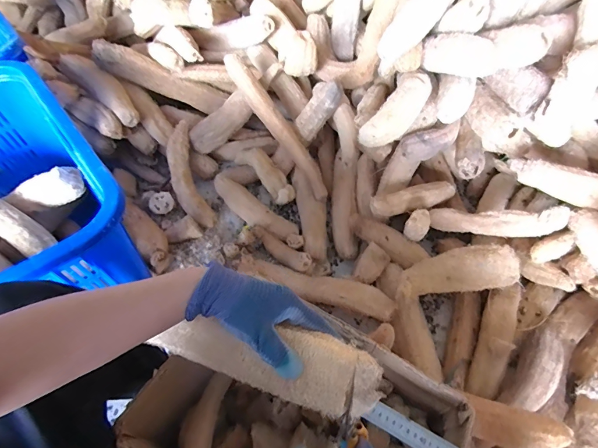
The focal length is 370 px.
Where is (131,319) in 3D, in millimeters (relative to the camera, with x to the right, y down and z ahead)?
(-151, 87, 346)

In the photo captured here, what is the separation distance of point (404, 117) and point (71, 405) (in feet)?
2.583

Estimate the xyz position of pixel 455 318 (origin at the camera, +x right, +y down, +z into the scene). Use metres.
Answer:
(0.366, 0.221, 0.830)

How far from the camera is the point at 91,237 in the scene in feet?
1.873

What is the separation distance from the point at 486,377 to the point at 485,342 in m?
0.068

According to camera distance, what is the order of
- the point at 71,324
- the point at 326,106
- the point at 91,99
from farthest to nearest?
the point at 91,99, the point at 326,106, the point at 71,324

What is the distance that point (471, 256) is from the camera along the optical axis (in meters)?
0.800

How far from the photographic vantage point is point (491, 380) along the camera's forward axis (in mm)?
710

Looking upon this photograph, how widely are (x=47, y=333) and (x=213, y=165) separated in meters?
0.899

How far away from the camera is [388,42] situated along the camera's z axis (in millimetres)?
799

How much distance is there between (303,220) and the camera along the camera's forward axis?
1021mm

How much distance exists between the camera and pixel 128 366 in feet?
1.944

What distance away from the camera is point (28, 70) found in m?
0.855

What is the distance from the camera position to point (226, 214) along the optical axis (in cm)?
109.9

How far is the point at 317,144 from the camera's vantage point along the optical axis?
117.2cm

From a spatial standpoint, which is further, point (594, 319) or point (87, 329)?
point (594, 319)

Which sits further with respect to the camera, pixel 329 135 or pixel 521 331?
pixel 329 135

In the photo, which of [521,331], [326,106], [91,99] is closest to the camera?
[521,331]

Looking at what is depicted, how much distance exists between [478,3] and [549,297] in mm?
663

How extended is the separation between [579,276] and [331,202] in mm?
623

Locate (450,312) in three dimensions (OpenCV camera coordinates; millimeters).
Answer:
(376, 220, 880)

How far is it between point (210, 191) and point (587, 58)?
37.55 inches

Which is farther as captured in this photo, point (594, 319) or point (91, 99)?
point (91, 99)
